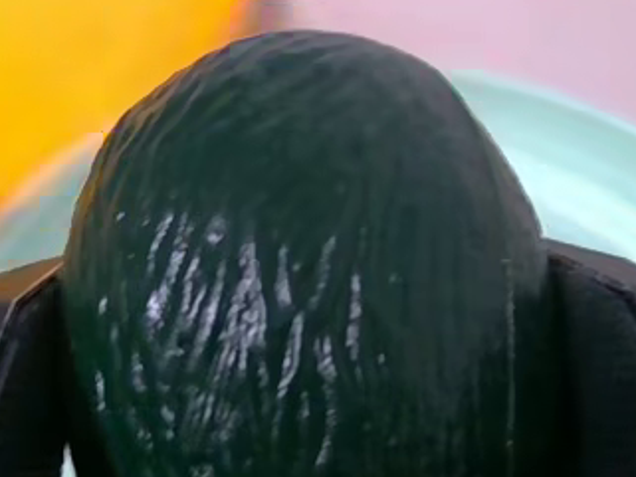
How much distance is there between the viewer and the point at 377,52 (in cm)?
9.4

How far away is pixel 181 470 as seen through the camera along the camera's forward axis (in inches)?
2.66

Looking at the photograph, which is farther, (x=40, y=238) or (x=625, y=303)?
(x=40, y=238)

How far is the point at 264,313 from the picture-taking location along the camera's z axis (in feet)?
0.22

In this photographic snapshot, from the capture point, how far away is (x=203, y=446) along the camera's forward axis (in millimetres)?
67

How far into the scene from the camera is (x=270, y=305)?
6.9 cm

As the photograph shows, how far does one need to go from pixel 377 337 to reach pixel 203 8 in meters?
0.19

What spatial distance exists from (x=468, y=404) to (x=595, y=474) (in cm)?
2.0

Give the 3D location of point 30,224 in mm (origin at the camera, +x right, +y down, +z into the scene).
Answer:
(-66, -3, 174)

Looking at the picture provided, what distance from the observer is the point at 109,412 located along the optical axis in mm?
71

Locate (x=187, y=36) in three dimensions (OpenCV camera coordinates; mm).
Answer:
(-39, -60, 227)

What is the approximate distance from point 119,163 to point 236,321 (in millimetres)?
25

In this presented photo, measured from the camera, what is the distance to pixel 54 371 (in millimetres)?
79

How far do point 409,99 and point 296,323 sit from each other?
3.1 centimetres

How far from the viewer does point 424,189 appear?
0.08m

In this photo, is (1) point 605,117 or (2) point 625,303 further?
(1) point 605,117

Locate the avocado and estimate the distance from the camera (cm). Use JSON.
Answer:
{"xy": [300, 349], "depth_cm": 6.7}

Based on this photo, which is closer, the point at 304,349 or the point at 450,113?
the point at 304,349
